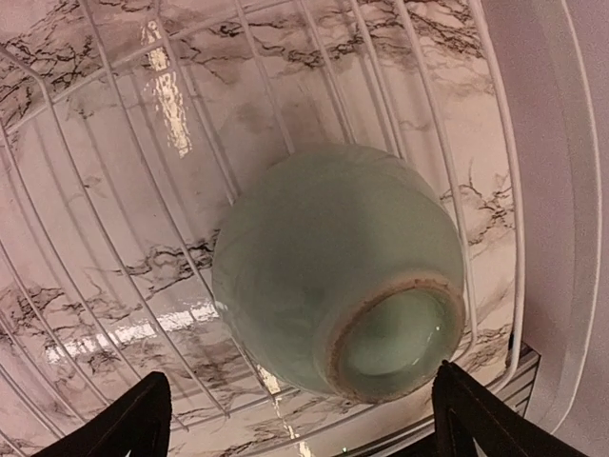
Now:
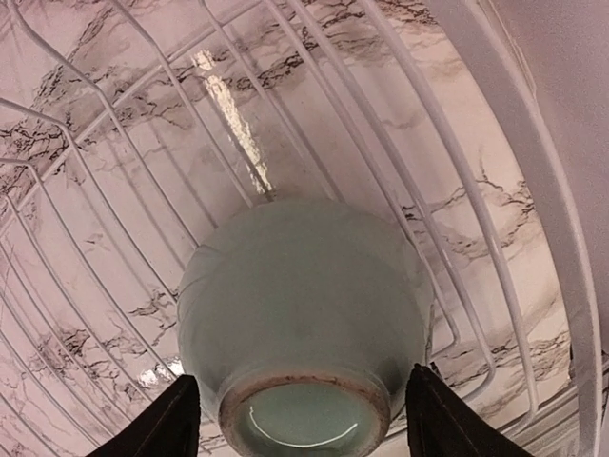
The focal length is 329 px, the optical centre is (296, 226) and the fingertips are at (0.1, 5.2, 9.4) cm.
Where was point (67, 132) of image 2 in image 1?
[82, 57]
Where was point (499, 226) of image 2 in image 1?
[472, 225]
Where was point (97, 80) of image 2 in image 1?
[135, 10]
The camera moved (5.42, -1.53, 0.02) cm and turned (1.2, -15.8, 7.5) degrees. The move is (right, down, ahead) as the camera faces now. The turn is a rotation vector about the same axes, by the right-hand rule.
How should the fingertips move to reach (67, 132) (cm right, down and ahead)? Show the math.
Same point in image 1: (82, 57)
Lens distortion: noticeable, but triangulation still works here
Without the rotation = (82, 57) rotated by (-1.2, 15.8, -7.5) degrees = (179, 106)
Shift in x = 179 − 67 = 112 px
Pixels from centre = 179 − 296 = -117 px
Depth = (focal length × move right − pixels from centre × move ahead) / shift = (329 × 5.42 − (-117) × 0.02) / 112 = (1783.18 − (-2.34)) / 112 = 1785.52 / 112 = 15.9 cm
Right of the camera ≈ -13.8 cm
Down from the camera ≈ -5.6 cm
Offset = (right, down, depth) − fingertips = (-13.8, -5.6, 15.9) − (0.1, 5.2, 9.4) = (-13.9, -10.8, 6.5) cm
Between the fingers? no
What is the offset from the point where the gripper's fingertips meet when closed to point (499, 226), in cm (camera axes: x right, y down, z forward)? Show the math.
Same point in image 1: (472, 225)
Lens distortion: noticeable, but triangulation still works here
Without the rotation = (472, 225) rotated by (-1.2, 15.8, -7.5) degrees = (611, 198)
Shift in x = 611 − 499 = 112 px
Pixels from centre = 611 − 296 = 315 px
Depth = (focal length × move right − pixels from centre × move ahead) / shift = (329 × 5.42 − 315 × 0.02) / 112 = (1783.18 − 6.3) / 112 = 1776.88 / 112 = 15.9 cm
Right of the camera ≈ 11.3 cm
Down from the camera ≈ 0.0 cm
Offset = (right, down, depth) − fingertips = (11.3, 0.0, 15.9) − (0.1, 5.2, 9.4) = (11.2, -5.2, 6.5) cm
Between the fingers? no
